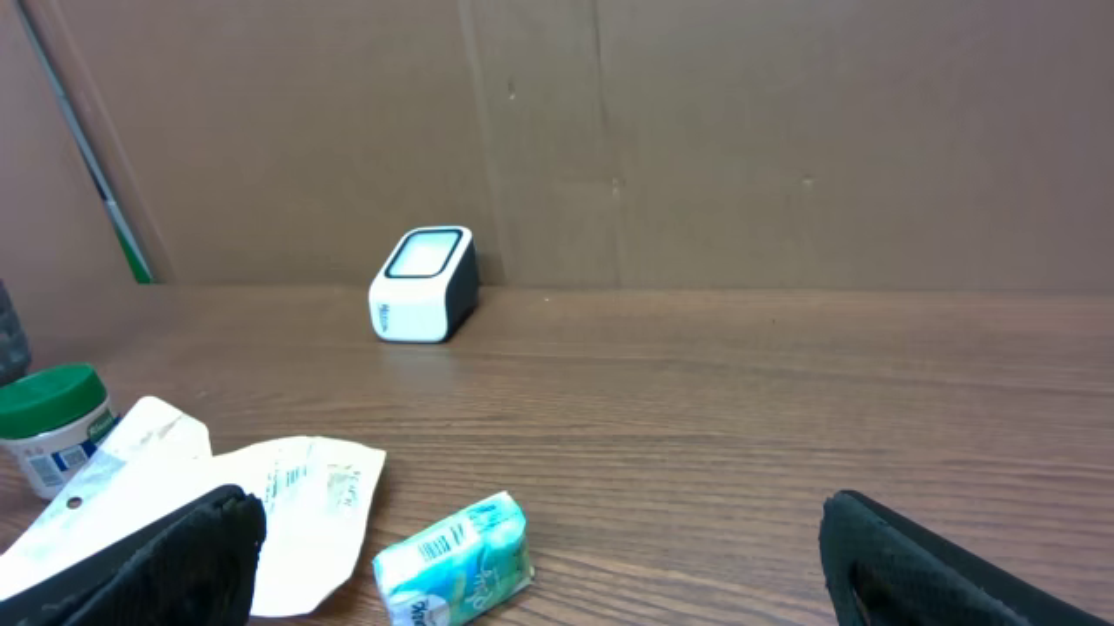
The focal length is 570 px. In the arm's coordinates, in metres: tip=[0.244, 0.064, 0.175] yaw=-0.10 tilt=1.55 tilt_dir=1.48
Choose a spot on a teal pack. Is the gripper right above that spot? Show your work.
Teal pack: pixel (458, 567)
Spot straight below the gripper: below the picture
Gap right in the picture ≈ -0.064 m
Gap up in the picture ≈ 0.119 m
Picture right, in the arm's axes = (cos(yaw), sin(yaw)) = (cos(-0.10), sin(-0.10)) = (0.995, -0.100)
Picture up, in the arm's axes = (-sin(yaw), cos(yaw)) = (0.100, 0.995)
Move = gap right × picture right + gap up × picture up = -0.064 × (0.995, -0.100) + 0.119 × (0.100, 0.995) = (-0.052, 0.125) m
Target = tip + move = (0.244, 0.064) + (-0.052, 0.125) = (0.192, 0.189) m
Length of the move = √((-0.052)² + 0.125²) = 0.135 m
Lined up (within 0.02 m)? 0.135 ≥ 0.02, so no
